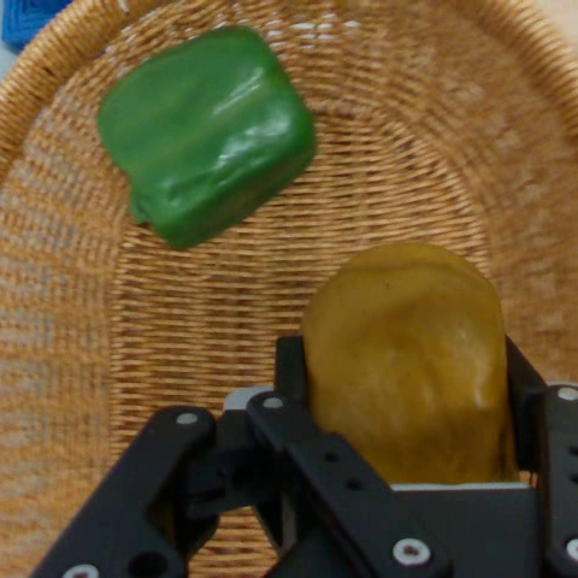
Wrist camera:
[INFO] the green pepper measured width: 7 cm
